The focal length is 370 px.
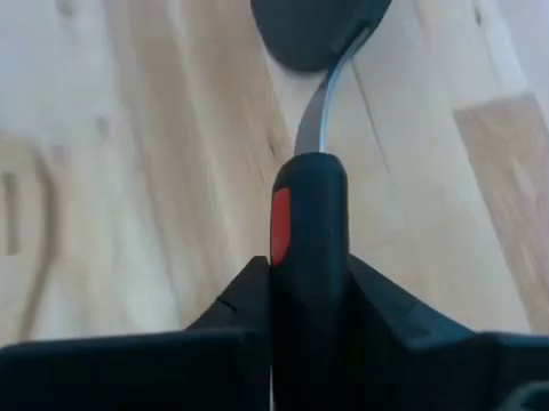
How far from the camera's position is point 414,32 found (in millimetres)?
198

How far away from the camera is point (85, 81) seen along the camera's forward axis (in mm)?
193

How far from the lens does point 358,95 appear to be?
0.19m

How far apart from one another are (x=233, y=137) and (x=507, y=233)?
0.472ft

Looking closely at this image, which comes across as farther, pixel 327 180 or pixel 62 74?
pixel 62 74

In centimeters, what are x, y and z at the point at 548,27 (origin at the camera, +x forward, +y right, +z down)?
(19.8, 14.8, -9.6)

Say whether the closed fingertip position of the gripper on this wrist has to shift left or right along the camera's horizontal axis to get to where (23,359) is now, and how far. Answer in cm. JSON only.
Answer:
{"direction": "left", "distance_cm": 3.4}

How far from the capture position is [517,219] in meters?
0.18

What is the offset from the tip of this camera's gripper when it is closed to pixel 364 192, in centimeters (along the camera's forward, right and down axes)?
(7.5, 3.4, -2.7)

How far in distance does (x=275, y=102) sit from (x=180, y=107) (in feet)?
0.16

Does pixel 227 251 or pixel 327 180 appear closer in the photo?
pixel 327 180

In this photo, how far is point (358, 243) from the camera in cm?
18.0

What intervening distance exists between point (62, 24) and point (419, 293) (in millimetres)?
232

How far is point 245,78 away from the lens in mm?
193

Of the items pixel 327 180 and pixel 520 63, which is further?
pixel 520 63

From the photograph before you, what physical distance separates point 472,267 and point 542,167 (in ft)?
0.21

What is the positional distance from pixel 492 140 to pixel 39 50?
242 millimetres

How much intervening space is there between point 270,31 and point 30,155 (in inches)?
5.42

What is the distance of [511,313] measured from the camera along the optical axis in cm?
17.5

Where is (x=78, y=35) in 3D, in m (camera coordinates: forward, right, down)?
(0.197, -0.105, -0.091)

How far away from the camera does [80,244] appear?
0.18m

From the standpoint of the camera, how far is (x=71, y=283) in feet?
0.58

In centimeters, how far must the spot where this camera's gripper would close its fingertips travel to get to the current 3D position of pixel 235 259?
7.6

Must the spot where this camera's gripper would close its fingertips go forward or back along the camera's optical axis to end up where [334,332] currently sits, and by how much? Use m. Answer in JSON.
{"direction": "back", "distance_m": 0.029}

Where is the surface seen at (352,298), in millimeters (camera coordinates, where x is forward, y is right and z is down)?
(86, 18, 22)
